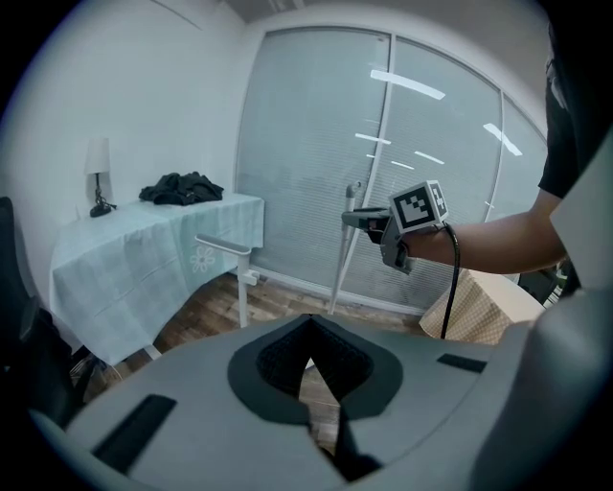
* **estimated depth of the spot at pixel column 370, row 249:** 109.8 cm
* **range to the spot at pixel column 260, row 196:** 112.4 cm
* **camera range to the spot at pixel column 256, row 245:** 120.6 cm
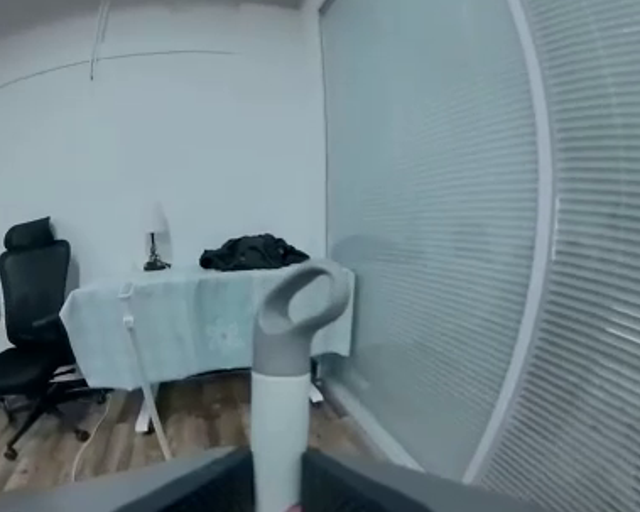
* **estimated depth of the spot at pixel column 215, row 90:** 141.9 cm
* **range to the spot at pixel column 238, row 274:** 100.0 cm
* **camera range to the spot at pixel column 249, row 325:** 100.7 cm
